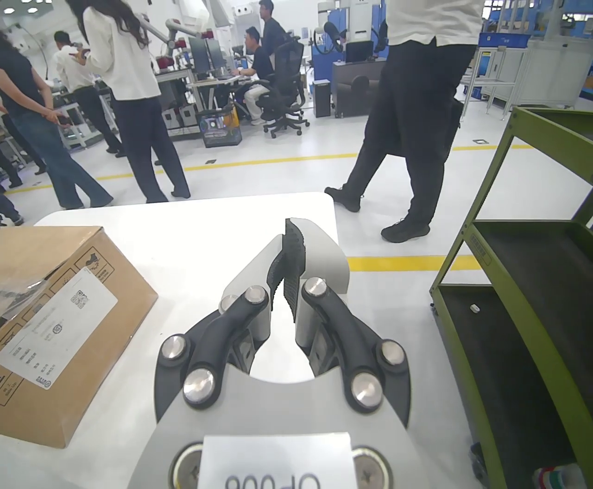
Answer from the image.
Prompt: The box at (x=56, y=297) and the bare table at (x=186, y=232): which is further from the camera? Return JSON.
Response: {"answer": "bare table"}

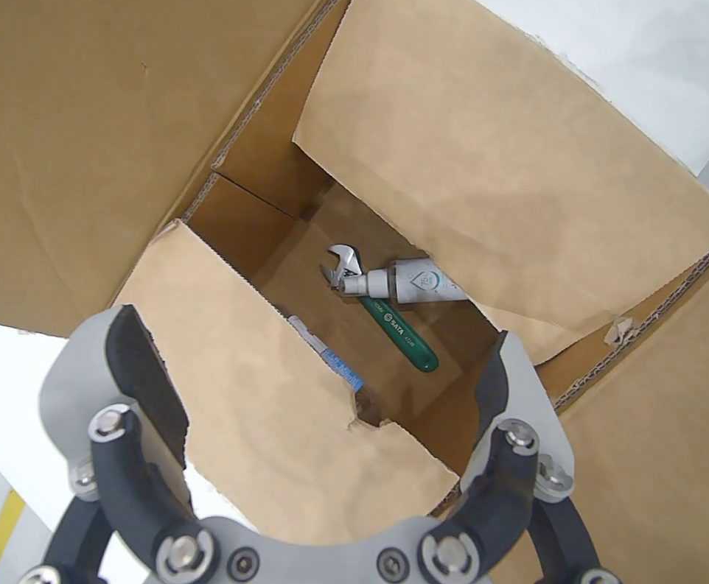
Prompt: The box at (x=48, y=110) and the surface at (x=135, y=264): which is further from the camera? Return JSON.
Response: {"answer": "surface at (x=135, y=264)"}

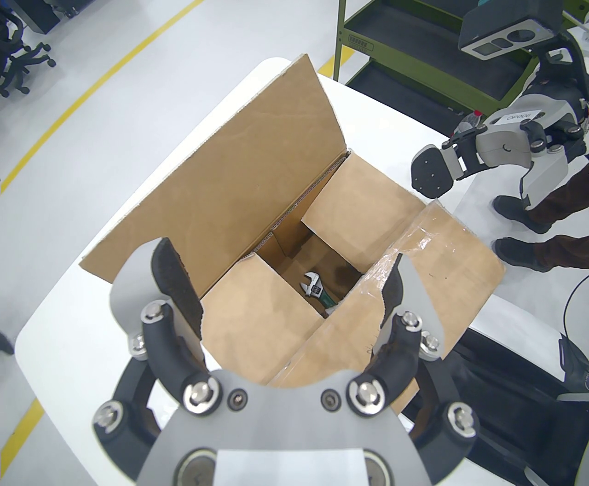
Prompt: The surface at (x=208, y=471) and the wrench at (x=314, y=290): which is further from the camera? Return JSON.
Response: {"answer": "wrench at (x=314, y=290)"}

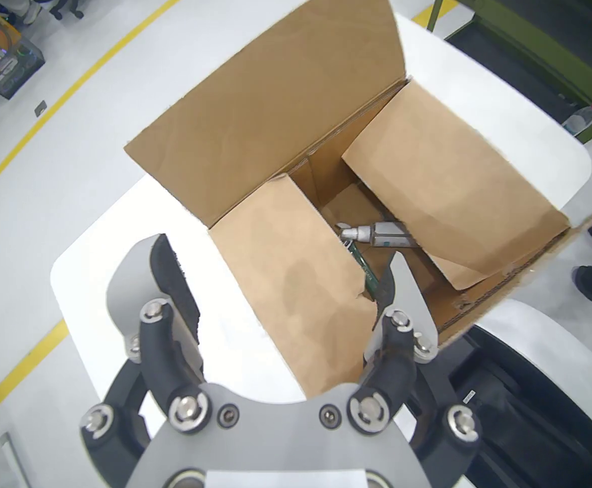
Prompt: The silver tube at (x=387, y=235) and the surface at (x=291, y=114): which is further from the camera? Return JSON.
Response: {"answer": "silver tube at (x=387, y=235)"}

